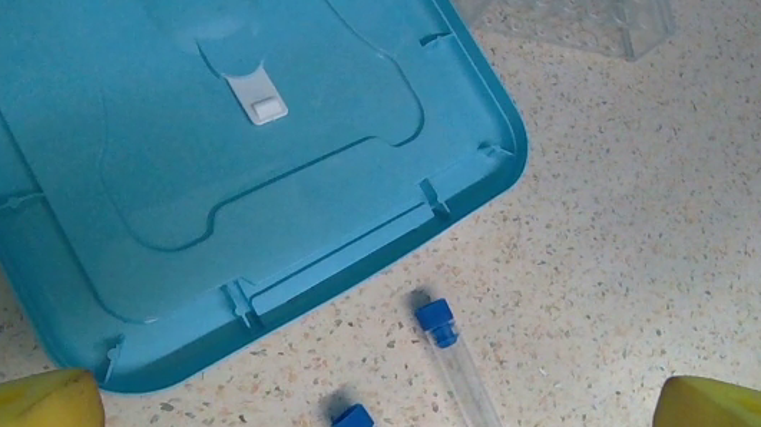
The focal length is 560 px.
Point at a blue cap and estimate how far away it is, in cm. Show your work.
Pixel: (436, 318)
Endpoints: (428, 304), (449, 346)
Apparent span = sqrt((449 - 428)^2 + (346 - 304)^2) = 47 px
Actual span ≈ 2.1 cm
Depth = focal length * actual span / apparent span = 560 * 2.1 / 47 = 25.0 cm
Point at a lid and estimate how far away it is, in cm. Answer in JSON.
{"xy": [207, 96], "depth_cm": 25.4}
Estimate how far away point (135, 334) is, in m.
0.214
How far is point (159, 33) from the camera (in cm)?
25.5
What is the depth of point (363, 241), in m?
0.256
